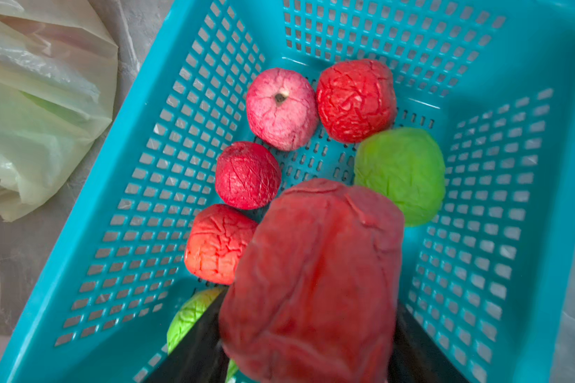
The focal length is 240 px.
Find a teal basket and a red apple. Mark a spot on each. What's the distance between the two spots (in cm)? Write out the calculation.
Teal basket: pixel (560, 108), depth ≈ 13.5 cm
Red apple: pixel (316, 271), depth ≈ 7.5 cm
Difference in the image plane ≈ 15.5 cm
Depth difference = 13.5 - 7.5 = 6.0 cm
Distance = √(difference in the image plane² + depth difference²) = √(15.5² + 6.0²) = 16.6 cm
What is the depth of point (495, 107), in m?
0.183
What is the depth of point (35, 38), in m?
0.225
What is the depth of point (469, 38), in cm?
18.0
